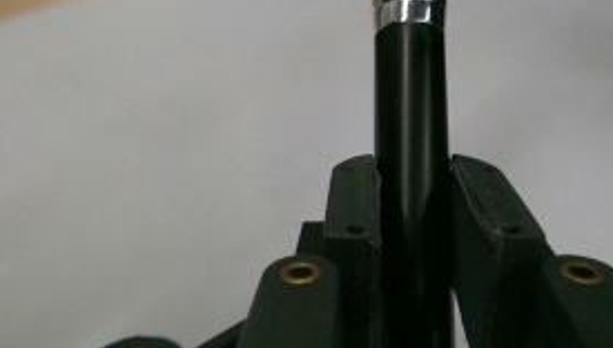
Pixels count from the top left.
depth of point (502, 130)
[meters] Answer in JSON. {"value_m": 0.247}
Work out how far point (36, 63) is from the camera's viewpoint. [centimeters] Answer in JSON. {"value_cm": 30.6}
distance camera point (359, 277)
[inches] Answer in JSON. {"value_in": 2.9}
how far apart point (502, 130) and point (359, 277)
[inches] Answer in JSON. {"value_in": 7.9}
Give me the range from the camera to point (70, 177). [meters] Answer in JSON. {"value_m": 0.236}
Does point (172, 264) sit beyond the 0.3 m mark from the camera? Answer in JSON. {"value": false}
